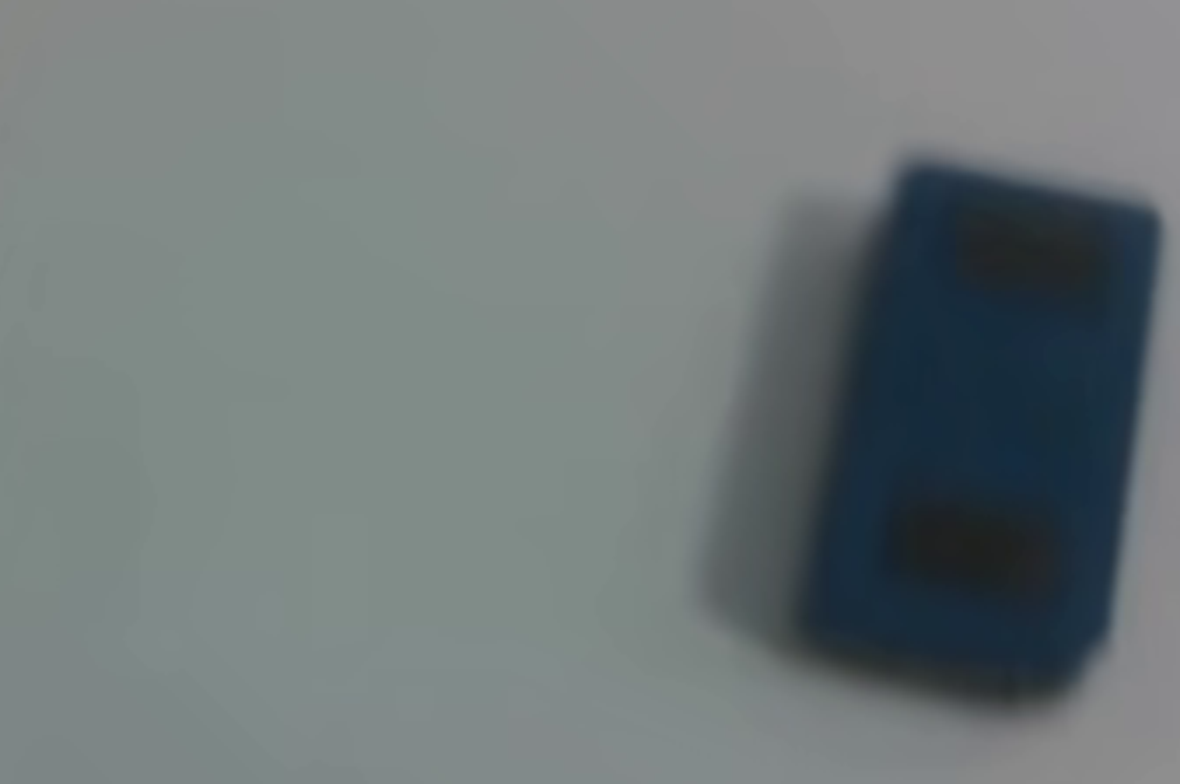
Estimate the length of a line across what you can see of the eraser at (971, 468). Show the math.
True span ≈ 10.5 cm
Edge pixels: (926, 687), (1031, 183)
Span in the image = √((1031 − 926)² + (687 − 183)²) = 515 px
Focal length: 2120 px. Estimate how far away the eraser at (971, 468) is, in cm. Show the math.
Distance from the camera = focal length × true span / span in the image = 2120 × 10.5 / 515 = 43.2 cm
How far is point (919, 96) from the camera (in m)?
0.468
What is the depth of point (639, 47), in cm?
47.5
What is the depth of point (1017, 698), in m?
0.422
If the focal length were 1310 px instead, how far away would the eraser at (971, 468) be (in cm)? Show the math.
Distance from the camera = focal length × true span / span in the image = 1310 × 10.5 / 515 = 26.7 cm
